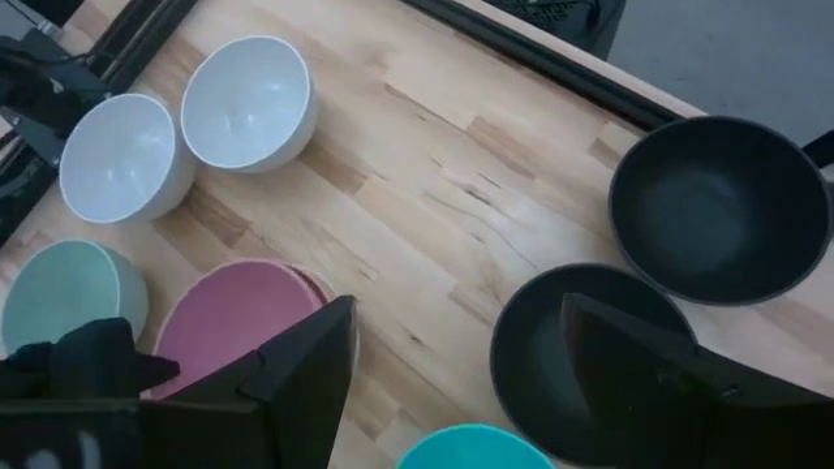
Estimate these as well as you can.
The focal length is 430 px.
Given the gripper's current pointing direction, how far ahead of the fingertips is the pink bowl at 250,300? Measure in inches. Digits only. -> 8.7
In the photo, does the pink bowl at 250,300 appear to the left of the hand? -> yes
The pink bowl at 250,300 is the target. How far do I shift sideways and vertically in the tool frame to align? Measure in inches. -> 6.0 left, then 4.8 down
